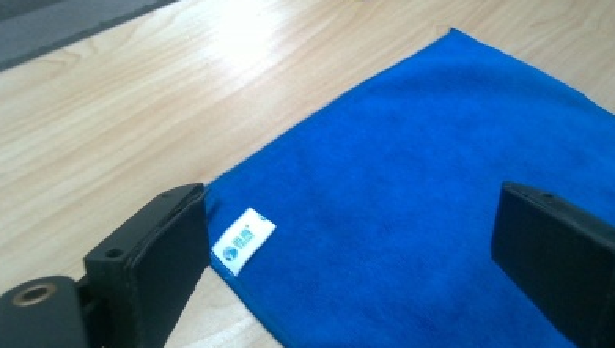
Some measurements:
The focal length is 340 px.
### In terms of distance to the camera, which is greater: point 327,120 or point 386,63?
Point 386,63 sits farther back.

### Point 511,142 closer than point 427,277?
no

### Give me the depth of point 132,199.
Somewhere near 20.6 centimetres.

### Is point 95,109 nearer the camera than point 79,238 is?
no

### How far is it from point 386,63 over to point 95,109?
22.5 centimetres or so.

